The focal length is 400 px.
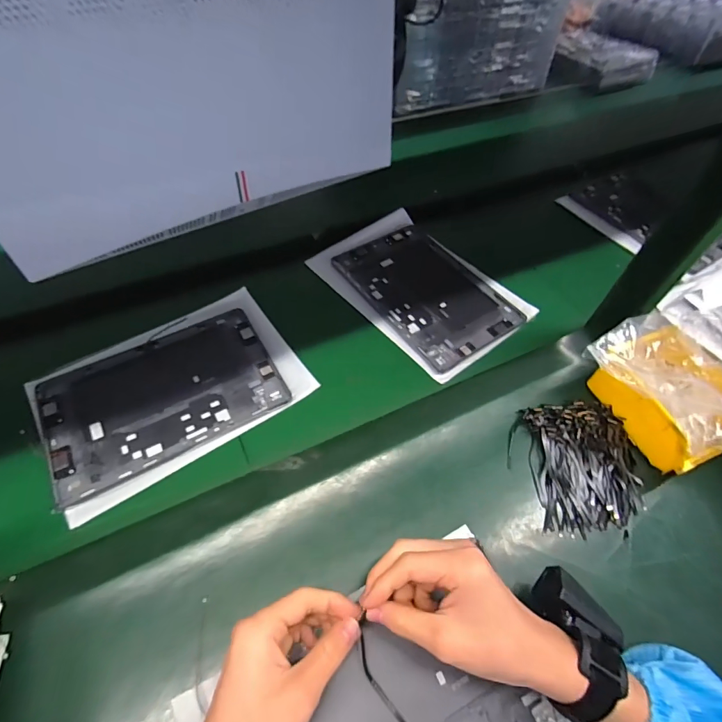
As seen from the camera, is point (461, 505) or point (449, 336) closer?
point (461, 505)

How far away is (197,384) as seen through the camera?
491 mm

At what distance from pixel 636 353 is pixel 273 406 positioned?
407mm

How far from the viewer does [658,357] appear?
445 millimetres

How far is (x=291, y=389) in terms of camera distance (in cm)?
48.7

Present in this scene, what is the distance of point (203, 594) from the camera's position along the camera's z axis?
0.362 m

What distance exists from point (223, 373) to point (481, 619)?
14.71 inches

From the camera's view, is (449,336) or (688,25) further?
(688,25)

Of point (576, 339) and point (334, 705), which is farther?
point (576, 339)

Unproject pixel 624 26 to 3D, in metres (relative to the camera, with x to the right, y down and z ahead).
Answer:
(0.797, -1.012, 1.234)

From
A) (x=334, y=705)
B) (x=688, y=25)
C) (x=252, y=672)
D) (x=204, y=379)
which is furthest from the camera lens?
(x=688, y=25)

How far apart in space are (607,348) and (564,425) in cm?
9.6

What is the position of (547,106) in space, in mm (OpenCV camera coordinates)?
(506, -694, 1109)

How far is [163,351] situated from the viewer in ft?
1.689

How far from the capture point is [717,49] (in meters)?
1.092

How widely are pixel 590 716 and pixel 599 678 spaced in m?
0.024

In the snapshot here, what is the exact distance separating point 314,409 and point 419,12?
797 millimetres

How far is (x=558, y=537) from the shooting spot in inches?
15.86

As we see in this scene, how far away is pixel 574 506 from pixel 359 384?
26.5 centimetres

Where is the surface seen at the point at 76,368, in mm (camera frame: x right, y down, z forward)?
(-350, 9, 498)

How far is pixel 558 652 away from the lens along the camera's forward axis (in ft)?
0.920

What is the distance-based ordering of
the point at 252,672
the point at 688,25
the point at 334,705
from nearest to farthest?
the point at 252,672, the point at 334,705, the point at 688,25

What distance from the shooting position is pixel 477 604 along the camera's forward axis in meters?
0.278
